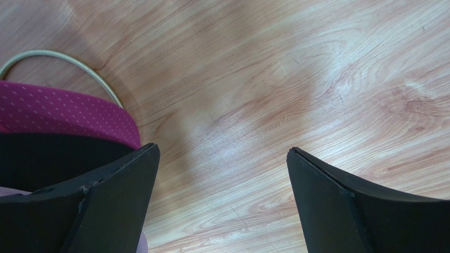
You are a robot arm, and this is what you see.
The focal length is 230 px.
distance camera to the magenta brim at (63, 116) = 12.7cm.
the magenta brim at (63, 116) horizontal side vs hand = Left.
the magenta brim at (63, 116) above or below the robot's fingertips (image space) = Above.
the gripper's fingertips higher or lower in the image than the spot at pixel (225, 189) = Higher.
